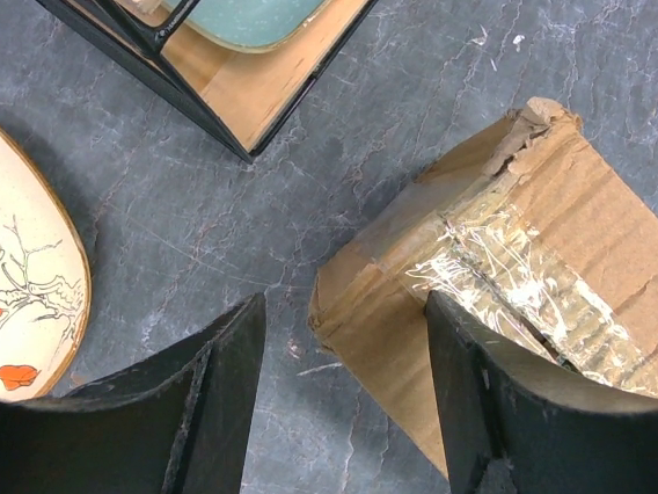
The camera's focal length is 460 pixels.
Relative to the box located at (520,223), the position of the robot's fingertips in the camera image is lower.
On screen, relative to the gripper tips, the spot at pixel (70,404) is lower.
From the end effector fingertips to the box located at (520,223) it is 6.4 cm.
